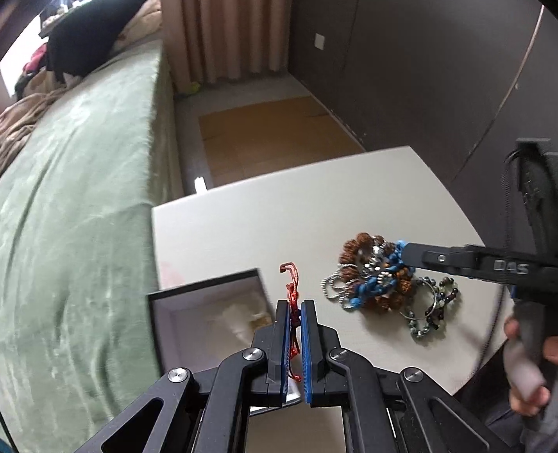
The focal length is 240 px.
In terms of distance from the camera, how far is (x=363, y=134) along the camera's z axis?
1.02 meters

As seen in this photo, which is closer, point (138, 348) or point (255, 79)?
point (138, 348)

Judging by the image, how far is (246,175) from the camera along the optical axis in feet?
3.06

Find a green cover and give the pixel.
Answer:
[65, 191]

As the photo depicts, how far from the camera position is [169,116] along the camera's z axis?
0.81 meters

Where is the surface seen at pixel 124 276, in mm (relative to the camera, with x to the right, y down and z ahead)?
(-190, 57, 246)

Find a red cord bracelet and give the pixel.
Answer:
[292,286]

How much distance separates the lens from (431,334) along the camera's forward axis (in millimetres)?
212

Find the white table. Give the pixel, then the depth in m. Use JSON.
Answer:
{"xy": [276, 223], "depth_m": 0.289}

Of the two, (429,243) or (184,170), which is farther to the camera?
(184,170)

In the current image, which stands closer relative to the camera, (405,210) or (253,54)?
(405,210)

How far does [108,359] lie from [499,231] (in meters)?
0.89

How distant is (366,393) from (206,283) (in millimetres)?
163

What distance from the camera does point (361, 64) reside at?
2.728ft

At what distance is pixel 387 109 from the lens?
81.0 centimetres

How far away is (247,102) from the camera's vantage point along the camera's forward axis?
4.118ft

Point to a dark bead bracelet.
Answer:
(432,305)

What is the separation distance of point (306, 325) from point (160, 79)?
38.19 inches

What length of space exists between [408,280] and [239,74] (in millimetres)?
1587

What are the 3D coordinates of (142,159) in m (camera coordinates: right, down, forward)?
(-0.247, -0.123, 0.373)

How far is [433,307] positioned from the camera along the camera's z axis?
0.22 metres

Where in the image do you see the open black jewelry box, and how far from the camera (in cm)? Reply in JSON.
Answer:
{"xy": [210, 317], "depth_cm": 22.3}
